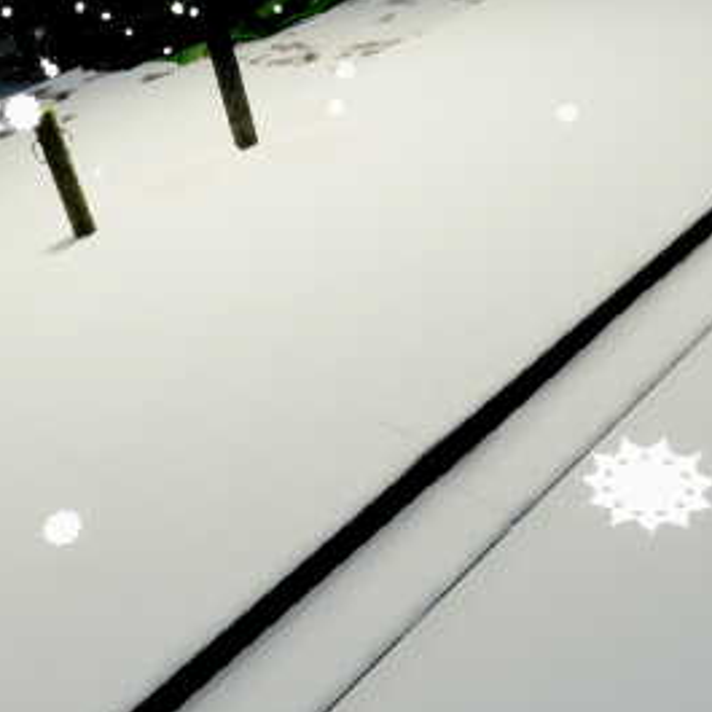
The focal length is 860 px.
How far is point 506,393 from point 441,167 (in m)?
3.03

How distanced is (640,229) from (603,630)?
2.68 m

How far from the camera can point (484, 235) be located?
5.77 meters

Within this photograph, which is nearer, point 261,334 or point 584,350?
point 584,350

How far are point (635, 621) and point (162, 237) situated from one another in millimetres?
4790

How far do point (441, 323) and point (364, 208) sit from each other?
77.5 inches

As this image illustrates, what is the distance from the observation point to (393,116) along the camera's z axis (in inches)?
328

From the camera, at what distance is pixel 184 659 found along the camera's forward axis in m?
3.25

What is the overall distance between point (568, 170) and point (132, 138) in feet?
20.3

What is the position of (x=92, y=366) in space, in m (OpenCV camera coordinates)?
(-1.70, 0.06, 5.31)

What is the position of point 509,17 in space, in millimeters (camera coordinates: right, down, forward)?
(1792, -4156, 10673)

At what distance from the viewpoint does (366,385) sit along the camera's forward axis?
14.9 ft

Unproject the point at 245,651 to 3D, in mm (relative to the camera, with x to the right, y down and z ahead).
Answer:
(-461, 1161, 3481)

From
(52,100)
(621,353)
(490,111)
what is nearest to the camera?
(621,353)

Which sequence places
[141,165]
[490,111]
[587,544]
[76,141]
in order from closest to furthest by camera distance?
1. [587,544]
2. [490,111]
3. [141,165]
4. [76,141]

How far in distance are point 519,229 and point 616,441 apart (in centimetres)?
189

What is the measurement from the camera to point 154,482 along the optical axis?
165 inches

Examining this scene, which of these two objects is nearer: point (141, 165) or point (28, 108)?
point (28, 108)

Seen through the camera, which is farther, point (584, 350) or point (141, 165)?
point (141, 165)

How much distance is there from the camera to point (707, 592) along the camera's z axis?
3.52m

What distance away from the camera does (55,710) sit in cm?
309

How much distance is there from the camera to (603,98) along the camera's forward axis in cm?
749

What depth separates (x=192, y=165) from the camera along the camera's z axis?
8478 millimetres
